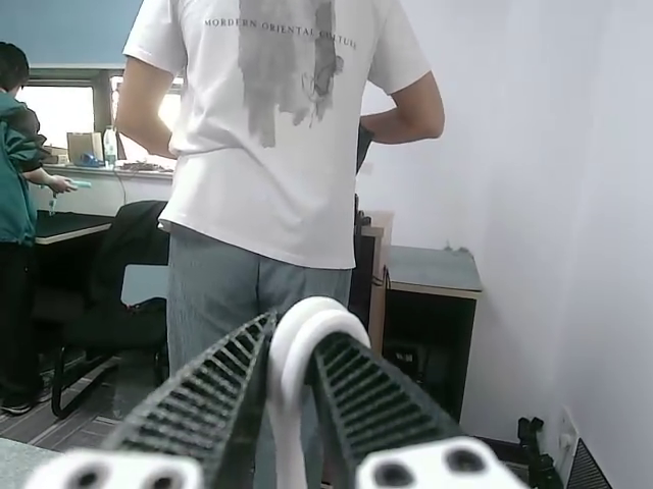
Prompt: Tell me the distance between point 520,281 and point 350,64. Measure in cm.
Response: 112.7cm

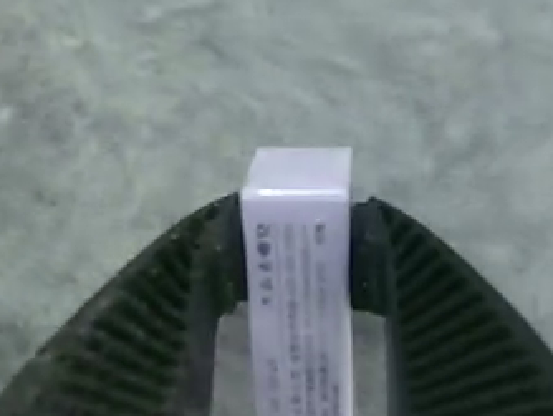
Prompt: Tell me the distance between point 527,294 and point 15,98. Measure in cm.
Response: 9.3cm

